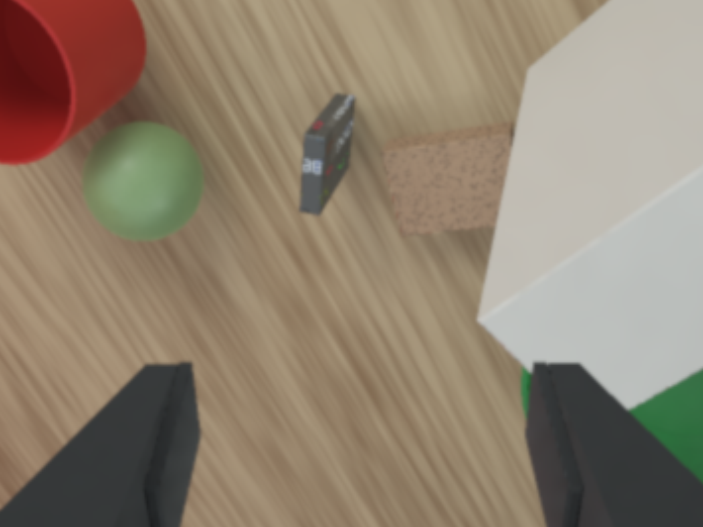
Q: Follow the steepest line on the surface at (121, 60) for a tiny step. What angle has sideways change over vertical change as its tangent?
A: Approx. 2 degrees.
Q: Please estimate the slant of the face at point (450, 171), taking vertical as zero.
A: Approx. 90 degrees.
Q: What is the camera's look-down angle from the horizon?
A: Approx. 57 degrees.
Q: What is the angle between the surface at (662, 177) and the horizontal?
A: Approx. 90 degrees.
